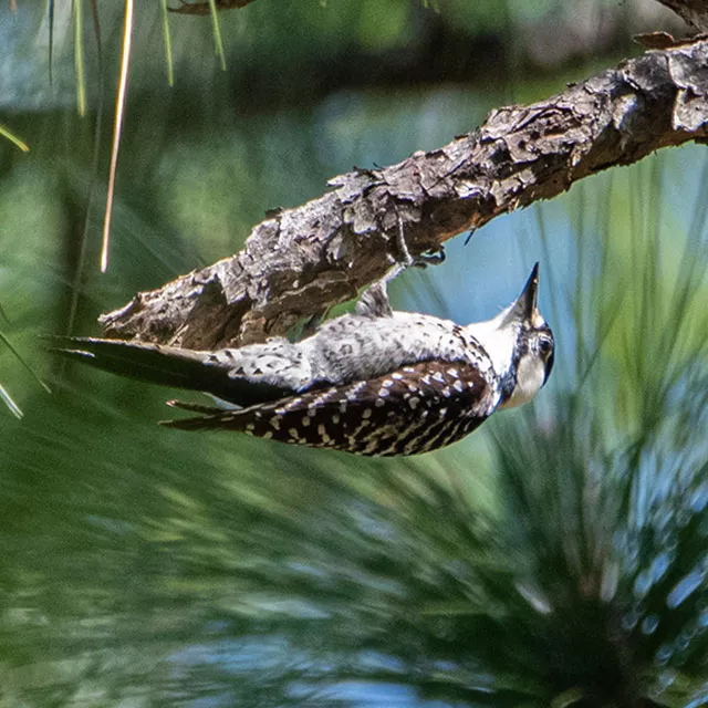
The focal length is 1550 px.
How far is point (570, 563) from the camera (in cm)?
53.7
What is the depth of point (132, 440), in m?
0.565
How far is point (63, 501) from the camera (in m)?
0.550
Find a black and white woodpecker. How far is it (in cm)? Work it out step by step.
Pixel: (354, 376)
Endpoints: (62, 353), (550, 366)
Size in pixels = √((550 − 62)² + (366 − 353)²) = 488 px
Real size ≈ 19.5 cm
Depth = focal length × real size ÷ size in pixels = 1550 × 19.5 ÷ 488 = 61.9 cm
